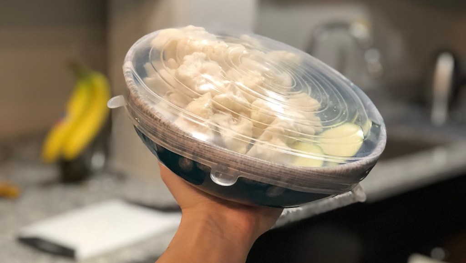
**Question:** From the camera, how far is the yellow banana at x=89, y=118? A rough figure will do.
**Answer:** about 109 cm

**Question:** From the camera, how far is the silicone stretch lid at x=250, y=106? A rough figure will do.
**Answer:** about 57 cm

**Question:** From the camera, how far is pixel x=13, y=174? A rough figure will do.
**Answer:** about 109 cm

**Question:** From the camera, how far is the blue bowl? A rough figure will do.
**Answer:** about 56 cm

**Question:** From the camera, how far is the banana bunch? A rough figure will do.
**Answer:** about 108 cm

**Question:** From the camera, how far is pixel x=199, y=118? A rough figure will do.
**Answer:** about 55 cm

